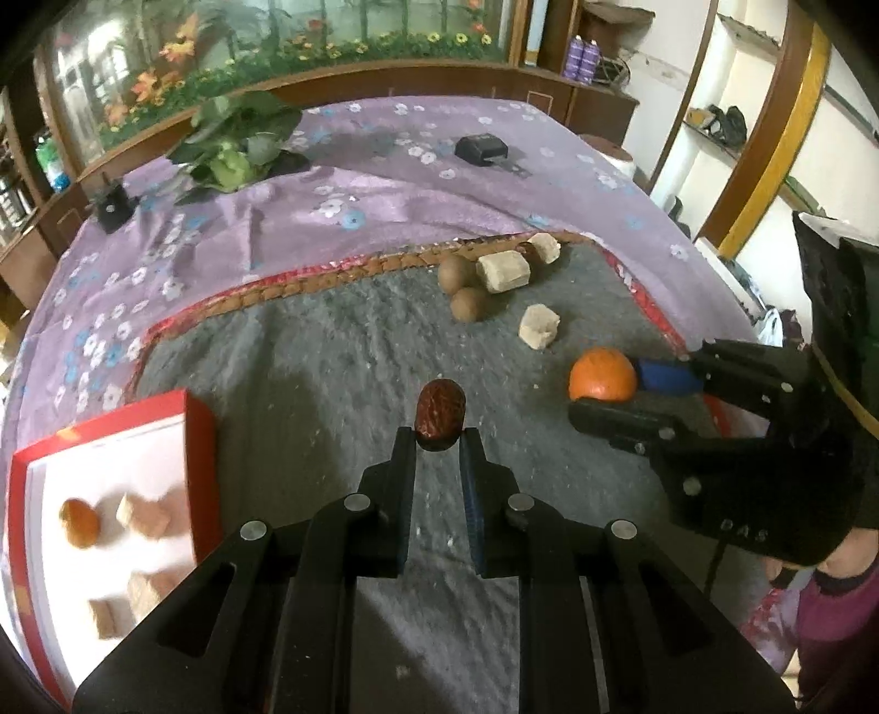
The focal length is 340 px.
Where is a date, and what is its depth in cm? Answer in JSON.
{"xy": [440, 414], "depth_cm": 12.0}
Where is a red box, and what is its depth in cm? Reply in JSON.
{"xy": [200, 439], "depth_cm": 13.9}
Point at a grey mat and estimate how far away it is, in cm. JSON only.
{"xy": [307, 351], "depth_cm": 19.4}
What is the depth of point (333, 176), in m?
0.303
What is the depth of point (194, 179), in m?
0.289
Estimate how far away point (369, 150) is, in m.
0.354
